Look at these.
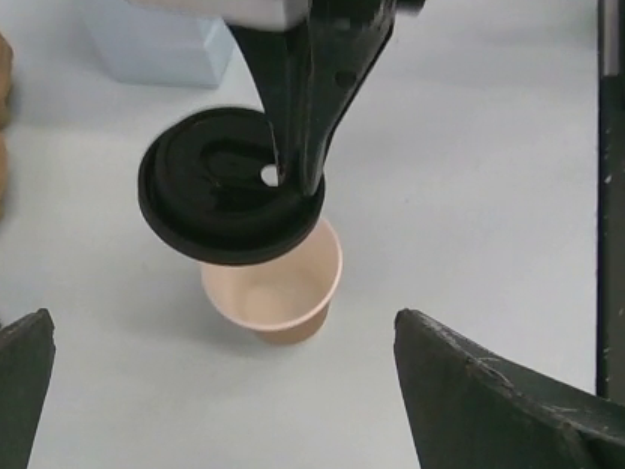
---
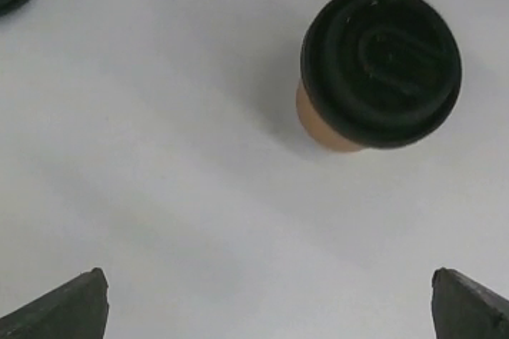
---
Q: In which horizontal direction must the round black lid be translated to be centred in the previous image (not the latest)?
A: right
